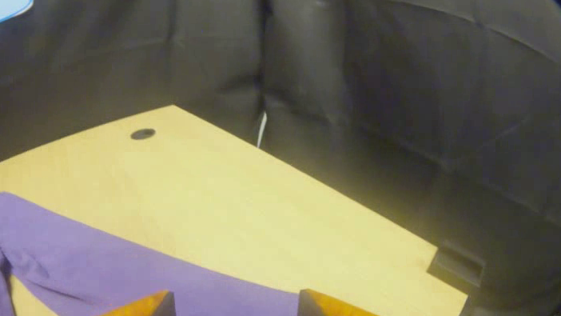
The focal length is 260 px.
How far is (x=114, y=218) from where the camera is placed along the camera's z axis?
25.4 centimetres

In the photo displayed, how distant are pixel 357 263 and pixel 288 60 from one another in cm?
56.0

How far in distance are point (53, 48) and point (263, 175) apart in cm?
54.8

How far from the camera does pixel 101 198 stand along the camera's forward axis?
280 mm

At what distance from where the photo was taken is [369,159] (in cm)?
58.8

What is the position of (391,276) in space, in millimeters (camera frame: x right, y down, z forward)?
(126, 138, 229)

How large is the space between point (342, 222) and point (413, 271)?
11.3cm

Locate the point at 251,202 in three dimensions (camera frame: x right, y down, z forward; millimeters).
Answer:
(-36, 64, 315)

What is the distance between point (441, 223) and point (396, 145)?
0.778 ft

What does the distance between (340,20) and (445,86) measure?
0.287 metres

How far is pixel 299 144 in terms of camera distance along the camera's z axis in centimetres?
69.3

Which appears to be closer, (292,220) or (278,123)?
(292,220)

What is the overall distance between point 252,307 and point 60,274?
0.672 ft

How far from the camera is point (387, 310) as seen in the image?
191mm

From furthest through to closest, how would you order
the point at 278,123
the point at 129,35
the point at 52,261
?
1. the point at 278,123
2. the point at 129,35
3. the point at 52,261

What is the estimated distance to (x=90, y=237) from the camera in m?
0.217

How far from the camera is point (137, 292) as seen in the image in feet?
0.572

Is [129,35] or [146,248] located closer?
[146,248]

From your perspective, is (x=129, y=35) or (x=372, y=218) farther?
(x=129, y=35)

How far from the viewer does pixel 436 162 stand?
485 millimetres

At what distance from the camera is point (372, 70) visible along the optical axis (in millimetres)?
517

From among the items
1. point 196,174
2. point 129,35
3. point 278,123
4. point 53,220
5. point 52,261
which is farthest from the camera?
point 278,123

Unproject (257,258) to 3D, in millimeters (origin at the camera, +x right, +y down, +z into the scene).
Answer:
(-21, 115, 241)
